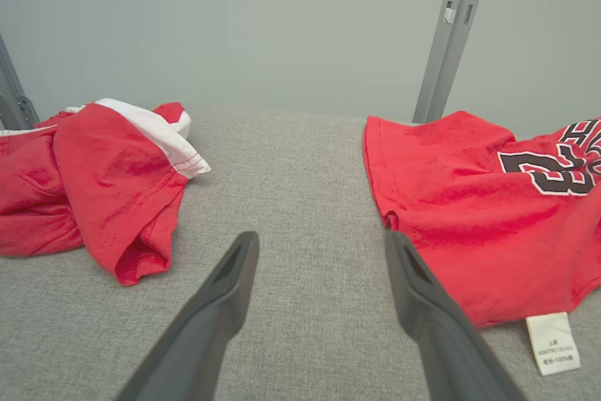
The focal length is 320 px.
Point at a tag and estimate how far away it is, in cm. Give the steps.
Pixel: (550, 334)
Opposite edges: (546, 314), (560, 372)
Apparent size = sqrt((560 - 546)^2 + (372 - 314)^2) = 60 px
True size: about 3.1 cm
Depth = focal length * true size / apparent size = 320 * 3.1 / 60 = 16.5 cm
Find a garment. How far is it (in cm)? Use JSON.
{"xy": [73, 183], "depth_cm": 20.6}
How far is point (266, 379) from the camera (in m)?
0.161
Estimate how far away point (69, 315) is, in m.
0.177
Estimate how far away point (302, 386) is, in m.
0.160
